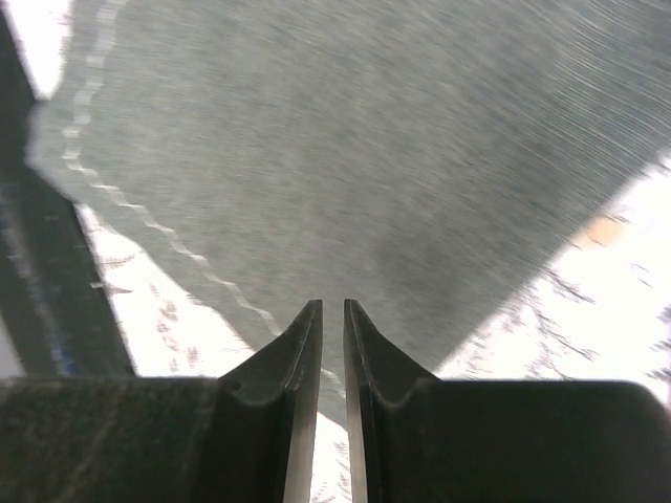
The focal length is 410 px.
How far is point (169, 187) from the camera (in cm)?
21.6
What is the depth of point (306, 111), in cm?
17.4
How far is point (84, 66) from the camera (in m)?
0.212
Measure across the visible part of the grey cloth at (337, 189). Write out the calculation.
Actual span ≈ 23.4 cm
Edge pixels: (123, 189), (618, 189)
Span in the image = 618 − 123 = 495 px
